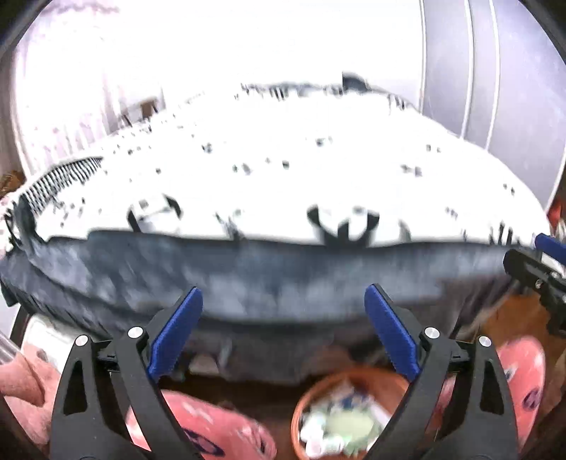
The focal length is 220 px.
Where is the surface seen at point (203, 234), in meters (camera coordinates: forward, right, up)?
(0.237, -0.093, -0.005)

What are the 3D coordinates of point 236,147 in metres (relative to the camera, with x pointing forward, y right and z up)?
(0.452, -0.107, 0.183)

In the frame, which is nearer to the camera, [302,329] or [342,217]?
[302,329]

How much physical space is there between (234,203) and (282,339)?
6.88 inches

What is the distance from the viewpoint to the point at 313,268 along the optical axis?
20.6 centimetres

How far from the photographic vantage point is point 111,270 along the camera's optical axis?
20.3 centimetres

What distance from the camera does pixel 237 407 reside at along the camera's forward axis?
0.473 metres

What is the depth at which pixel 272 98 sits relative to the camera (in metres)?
0.937

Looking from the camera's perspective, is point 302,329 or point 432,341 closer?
point 432,341

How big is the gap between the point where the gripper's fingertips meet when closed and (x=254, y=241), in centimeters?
10.1

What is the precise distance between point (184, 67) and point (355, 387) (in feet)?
8.384

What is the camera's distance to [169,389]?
1.630 ft

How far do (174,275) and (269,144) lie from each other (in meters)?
0.345

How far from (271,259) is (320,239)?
0.054m

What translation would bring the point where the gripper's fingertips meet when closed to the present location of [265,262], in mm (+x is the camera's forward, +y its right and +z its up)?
(81, -18, 3)

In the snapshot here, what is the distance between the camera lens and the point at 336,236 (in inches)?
8.78

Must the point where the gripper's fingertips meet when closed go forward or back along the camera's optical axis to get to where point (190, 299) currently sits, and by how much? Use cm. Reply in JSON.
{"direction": "back", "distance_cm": 3.3}

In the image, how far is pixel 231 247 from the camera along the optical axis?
0.218m

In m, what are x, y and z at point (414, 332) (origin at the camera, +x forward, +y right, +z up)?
(0.069, 0.052, -0.041)

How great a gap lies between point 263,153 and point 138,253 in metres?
0.293

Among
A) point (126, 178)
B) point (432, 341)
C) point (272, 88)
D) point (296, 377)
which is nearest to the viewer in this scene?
point (432, 341)

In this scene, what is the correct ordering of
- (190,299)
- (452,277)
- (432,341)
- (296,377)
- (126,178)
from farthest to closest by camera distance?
(126,178)
(296,377)
(452,277)
(190,299)
(432,341)

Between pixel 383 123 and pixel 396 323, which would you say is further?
pixel 383 123

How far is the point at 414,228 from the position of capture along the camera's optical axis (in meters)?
0.220

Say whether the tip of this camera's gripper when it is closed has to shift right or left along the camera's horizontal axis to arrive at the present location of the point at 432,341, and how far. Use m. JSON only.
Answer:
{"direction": "right", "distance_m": 0.056}

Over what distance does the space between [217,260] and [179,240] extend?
55 millimetres

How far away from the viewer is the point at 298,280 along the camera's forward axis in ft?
0.661
